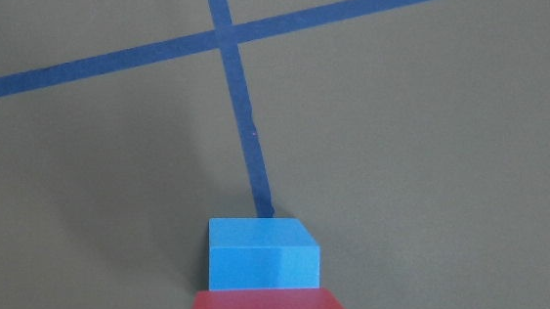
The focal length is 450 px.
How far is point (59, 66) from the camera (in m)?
0.236
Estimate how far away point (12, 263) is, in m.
0.240
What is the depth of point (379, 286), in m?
0.256
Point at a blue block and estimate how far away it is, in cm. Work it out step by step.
Pixel: (255, 252)
Endpoints: (209, 254), (318, 254)
Size in the image = 318 - 209 = 109 px
Actual size: about 4.8 cm
Depth = focal length * actual size / size in the image = 450 * 4.8 / 109 = 19.8 cm
